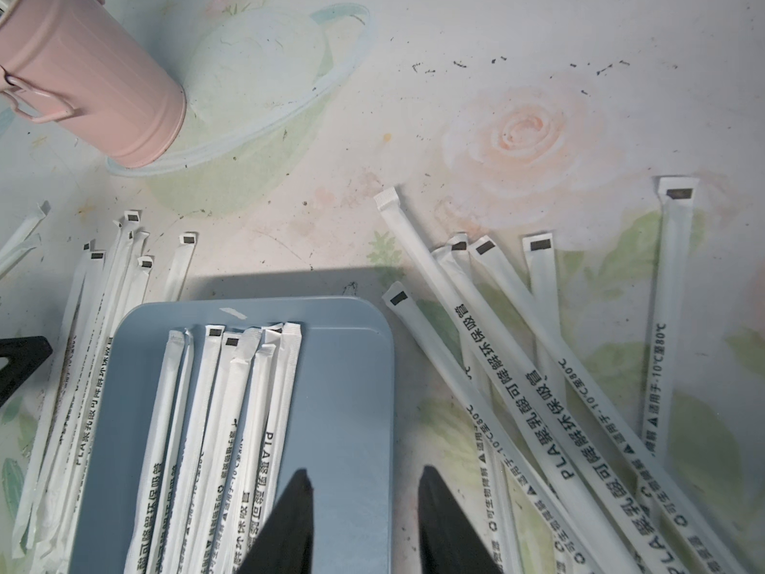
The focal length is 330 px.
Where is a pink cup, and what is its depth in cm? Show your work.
Location: (57, 56)
Edge pixels: (40, 122), (121, 27)
Apparent span = sqrt((121 - 40)^2 + (122 - 27)^2) = 125 px
Real span ≈ 9.1 cm
Depth = focal length * real span / apparent span = 330 * 9.1 / 125 = 24.0 cm
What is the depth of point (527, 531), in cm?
16.2
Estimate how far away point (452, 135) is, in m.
0.22
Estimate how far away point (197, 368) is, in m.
0.24
